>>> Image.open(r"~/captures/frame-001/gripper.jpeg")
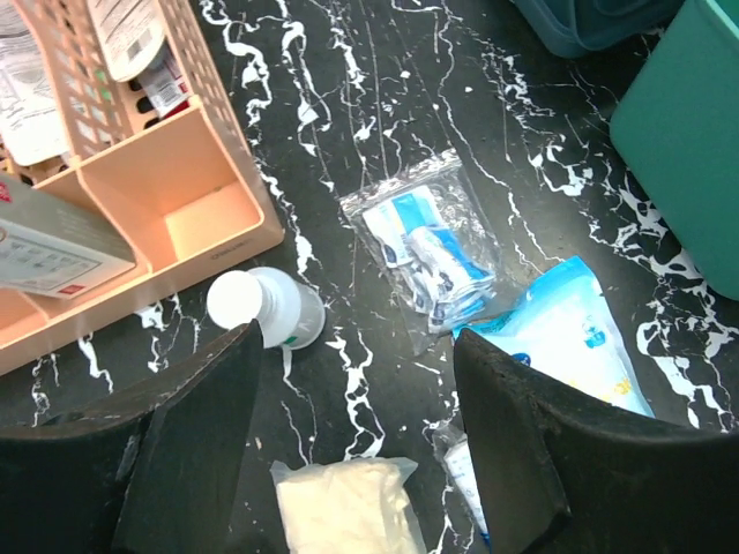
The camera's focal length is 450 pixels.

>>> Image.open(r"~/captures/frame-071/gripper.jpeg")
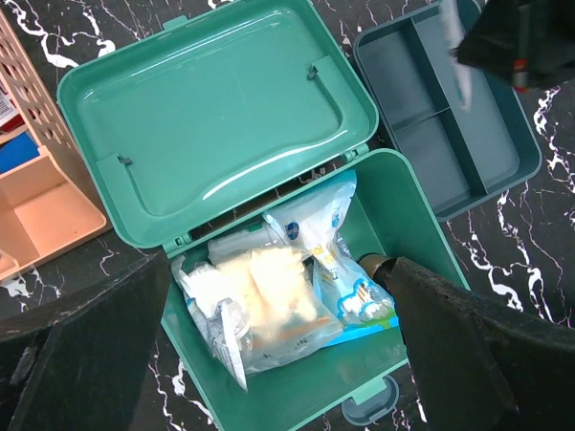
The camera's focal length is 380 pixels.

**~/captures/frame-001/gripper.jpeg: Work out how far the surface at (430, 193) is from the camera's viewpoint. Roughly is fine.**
12in

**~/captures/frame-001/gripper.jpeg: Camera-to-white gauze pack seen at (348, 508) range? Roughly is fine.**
10in

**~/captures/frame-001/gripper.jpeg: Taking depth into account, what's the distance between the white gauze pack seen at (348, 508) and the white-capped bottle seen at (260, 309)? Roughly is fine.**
5in

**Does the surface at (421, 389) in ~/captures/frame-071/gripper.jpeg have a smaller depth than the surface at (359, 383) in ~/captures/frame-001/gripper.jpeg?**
yes

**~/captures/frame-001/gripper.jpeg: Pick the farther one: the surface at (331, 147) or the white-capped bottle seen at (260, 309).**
the surface at (331, 147)

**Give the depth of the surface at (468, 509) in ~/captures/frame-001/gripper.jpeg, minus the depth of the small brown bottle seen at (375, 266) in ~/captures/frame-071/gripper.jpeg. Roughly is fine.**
-3in

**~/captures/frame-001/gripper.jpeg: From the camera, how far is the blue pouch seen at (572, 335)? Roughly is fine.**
10in

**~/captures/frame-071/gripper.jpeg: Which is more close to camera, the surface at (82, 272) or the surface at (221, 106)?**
the surface at (221, 106)

